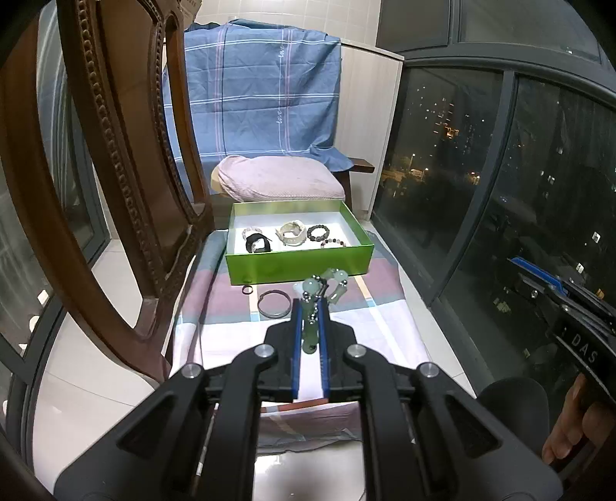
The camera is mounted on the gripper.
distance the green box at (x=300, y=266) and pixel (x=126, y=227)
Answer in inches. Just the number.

11.7

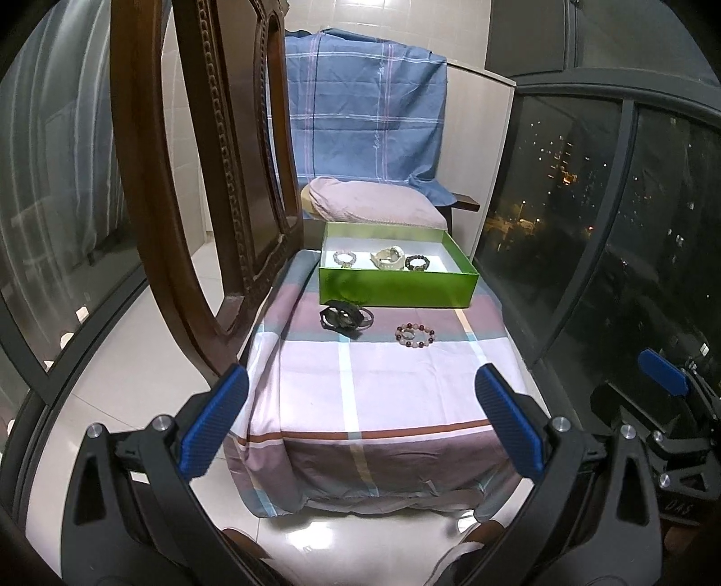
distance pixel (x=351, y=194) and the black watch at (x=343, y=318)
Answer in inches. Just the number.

18.5

